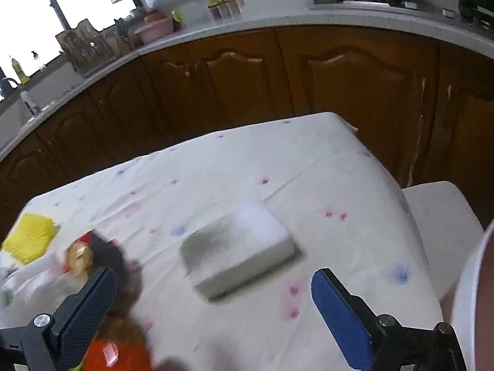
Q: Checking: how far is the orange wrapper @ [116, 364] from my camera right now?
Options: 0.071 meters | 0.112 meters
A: 0.112 meters
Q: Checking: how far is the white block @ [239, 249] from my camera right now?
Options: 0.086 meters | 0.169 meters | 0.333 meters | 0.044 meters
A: 0.169 meters
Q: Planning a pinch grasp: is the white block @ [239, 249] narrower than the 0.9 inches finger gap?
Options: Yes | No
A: No
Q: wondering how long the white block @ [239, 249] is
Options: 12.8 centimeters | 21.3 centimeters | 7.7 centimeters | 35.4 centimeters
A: 7.7 centimeters
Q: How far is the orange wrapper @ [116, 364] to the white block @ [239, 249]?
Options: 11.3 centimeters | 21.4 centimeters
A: 11.3 centimeters
